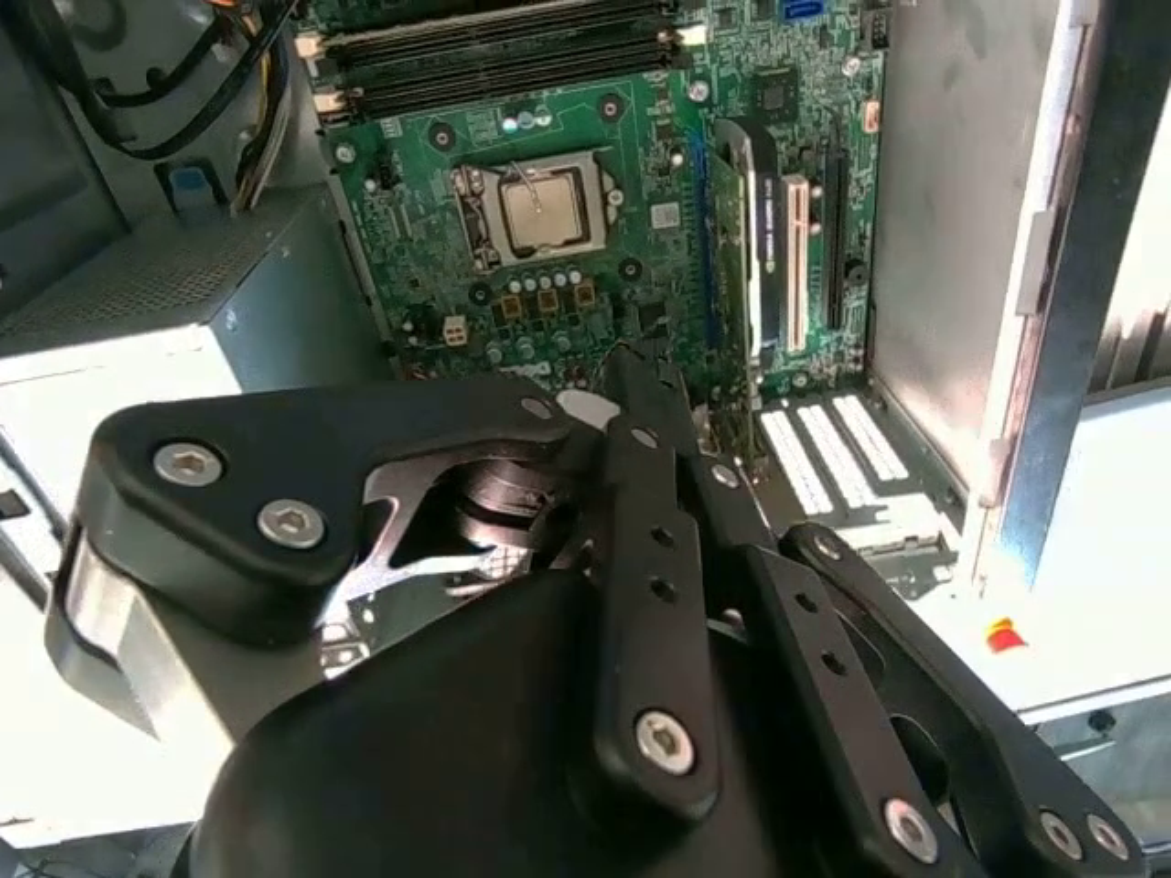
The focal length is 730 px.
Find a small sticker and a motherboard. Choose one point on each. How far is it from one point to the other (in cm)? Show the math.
Small sticker: pixel (665, 214), depth ≈ 34.3 cm
Motherboard: pixel (575, 178), depth ≈ 32.6 cm
Gap in the image plane ≈ 4.4 cm
Depth gap = 34.3 − 32.6 = 1.7 cm
Total distance = √(gap in the image plane² + depth gap²) = √(4.4² + 1.7²) = 4.7 cm
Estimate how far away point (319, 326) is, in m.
0.297
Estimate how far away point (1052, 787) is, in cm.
8.5
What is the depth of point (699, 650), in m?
0.077
